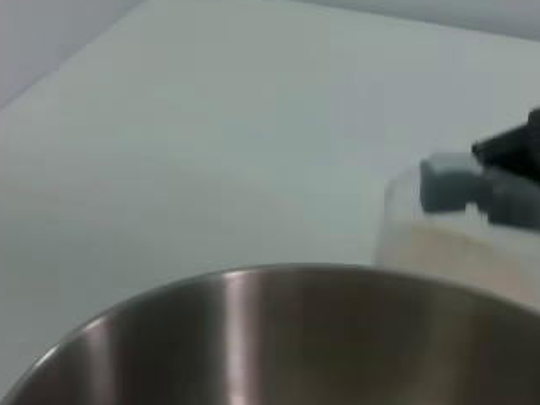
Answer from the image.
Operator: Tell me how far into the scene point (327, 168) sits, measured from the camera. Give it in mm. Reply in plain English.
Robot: Maybe 611 mm.
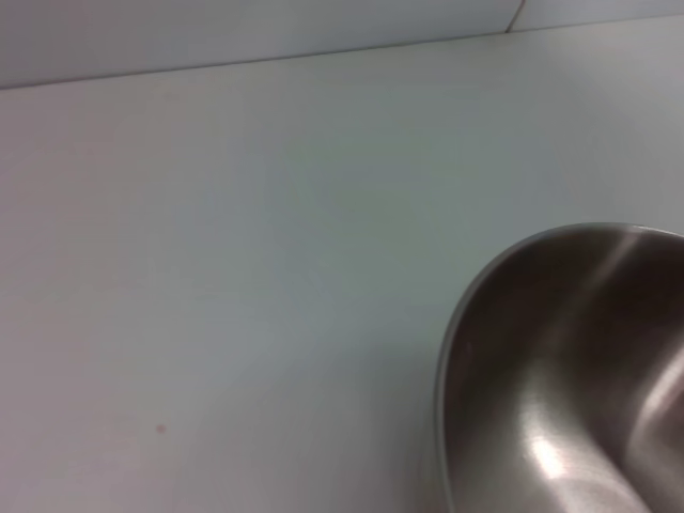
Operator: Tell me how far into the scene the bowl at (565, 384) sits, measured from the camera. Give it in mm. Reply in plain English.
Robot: Maybe 282 mm.
